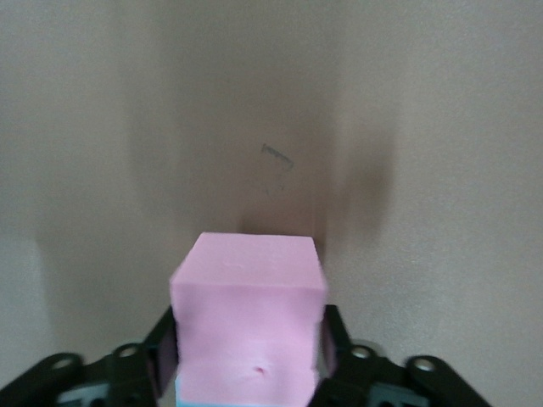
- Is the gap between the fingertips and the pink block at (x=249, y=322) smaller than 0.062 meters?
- yes
